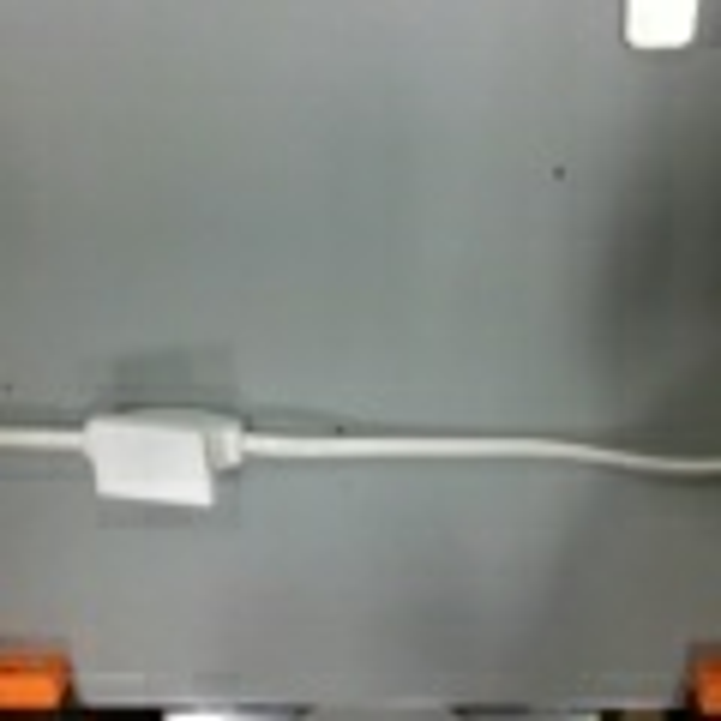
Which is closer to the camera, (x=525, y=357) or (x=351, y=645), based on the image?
(x=525, y=357)

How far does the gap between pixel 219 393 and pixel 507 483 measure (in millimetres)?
116

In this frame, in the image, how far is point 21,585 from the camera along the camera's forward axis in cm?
37.4

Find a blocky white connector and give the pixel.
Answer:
[153, 459]

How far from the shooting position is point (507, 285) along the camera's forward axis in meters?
0.329

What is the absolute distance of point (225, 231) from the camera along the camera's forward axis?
0.324 meters

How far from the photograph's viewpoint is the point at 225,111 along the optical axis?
31.1 cm

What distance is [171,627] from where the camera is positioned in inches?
15.01

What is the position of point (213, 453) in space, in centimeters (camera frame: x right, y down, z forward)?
(-6.3, 2.3, 32.6)

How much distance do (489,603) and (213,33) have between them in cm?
24.0

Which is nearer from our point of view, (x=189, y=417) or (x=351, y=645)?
(x=189, y=417)

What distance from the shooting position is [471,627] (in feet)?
1.248

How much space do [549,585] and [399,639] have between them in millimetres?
67

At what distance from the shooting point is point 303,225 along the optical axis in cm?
32.2

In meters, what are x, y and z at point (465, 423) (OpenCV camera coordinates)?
(0.029, 0.013, 0.343)

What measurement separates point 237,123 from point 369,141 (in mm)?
45

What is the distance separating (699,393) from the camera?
0.340 metres

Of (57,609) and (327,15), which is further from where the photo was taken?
(57,609)
